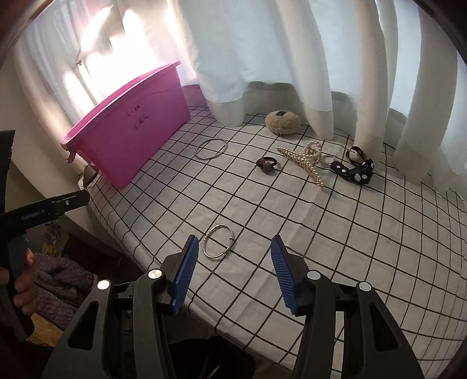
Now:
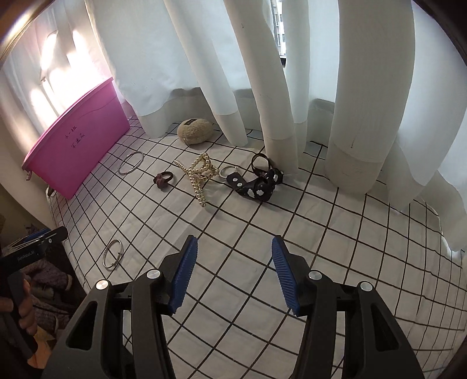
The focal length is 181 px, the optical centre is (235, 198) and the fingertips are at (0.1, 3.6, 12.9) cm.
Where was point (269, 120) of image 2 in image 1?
[374, 119]
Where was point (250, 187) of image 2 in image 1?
[356, 172]
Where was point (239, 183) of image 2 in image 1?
[343, 169]
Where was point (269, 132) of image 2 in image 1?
[371, 129]
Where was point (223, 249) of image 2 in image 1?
[345, 222]
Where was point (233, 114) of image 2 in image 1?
[330, 111]
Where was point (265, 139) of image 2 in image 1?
[359, 136]
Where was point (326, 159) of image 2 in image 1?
[394, 156]
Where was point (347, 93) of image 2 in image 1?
[420, 108]
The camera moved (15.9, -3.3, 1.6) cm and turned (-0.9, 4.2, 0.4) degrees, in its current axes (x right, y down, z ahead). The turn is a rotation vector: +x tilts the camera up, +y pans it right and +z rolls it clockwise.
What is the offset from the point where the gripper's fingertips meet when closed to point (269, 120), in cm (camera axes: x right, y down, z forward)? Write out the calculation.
Same point in image 1: (374, 119)
Lens distortion: too large to triangulate
Estimated depth ~ 19.4 cm
Right of the camera ~ 4.0 cm
Down from the camera ~ -9.1 cm
Offset = (right, down, depth) - fingertips = (4.0, -9.1, 19.4) - (0.1, 3.6, 12.9) = (3.9, -12.7, 6.5) cm
Is that point where the fingertips would close? no
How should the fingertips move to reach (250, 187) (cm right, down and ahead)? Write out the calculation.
Same point in image 1: (356, 172)
Lens distortion: too large to triangulate
Estimated depth ~ 24.2 cm
Right of the camera = (x - centre x) * depth / focal length = (250 - 235) * 24.2 / 181 = 2.0 cm
Down from the camera = (y - centre y) * depth / focal length = (187 - 198) * 24.2 / 181 = -1.5 cm
Offset = (right, down, depth) - fingertips = (2.0, -1.5, 24.2) - (0.1, 3.6, 12.9) = (1.9, -5.1, 11.3) cm
Is that point where the fingertips would close? no
